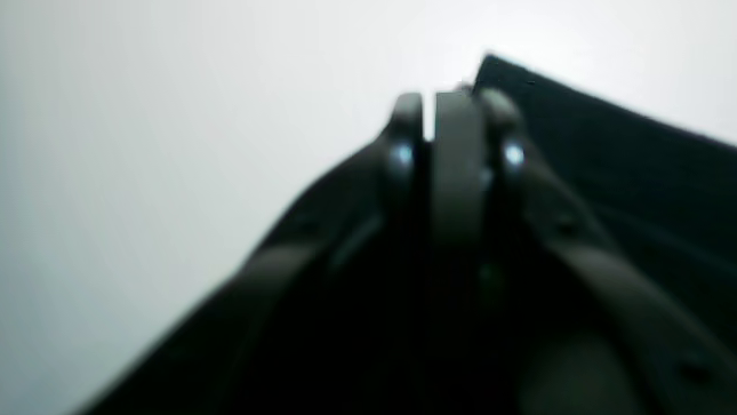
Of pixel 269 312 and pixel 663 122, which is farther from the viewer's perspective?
pixel 663 122

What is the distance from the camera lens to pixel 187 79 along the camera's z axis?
0.247m

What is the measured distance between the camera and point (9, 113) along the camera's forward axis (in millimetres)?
252

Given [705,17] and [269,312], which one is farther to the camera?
[705,17]

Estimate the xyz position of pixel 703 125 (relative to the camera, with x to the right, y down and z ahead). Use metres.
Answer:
(0.119, -0.029, 0.207)

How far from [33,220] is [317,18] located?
127 mm

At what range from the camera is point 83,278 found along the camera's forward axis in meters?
0.226

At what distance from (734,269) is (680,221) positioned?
2.2 cm

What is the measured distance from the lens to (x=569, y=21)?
0.232 metres

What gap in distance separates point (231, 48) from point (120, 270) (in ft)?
0.303

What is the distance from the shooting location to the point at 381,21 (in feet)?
0.799

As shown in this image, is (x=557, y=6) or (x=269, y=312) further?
(x=557, y=6)

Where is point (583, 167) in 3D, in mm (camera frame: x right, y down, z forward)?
(73, -14, 205)

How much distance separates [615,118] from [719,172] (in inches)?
1.54

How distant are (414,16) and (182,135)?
3.92 inches

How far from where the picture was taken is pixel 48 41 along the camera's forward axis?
261mm

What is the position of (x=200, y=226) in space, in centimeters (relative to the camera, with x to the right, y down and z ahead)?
(-5.8, 0.6, 22.6)

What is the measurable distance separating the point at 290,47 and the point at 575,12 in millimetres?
113

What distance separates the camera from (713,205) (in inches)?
7.70

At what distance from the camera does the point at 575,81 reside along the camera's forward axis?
222 millimetres

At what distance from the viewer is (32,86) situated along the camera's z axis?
0.837 feet
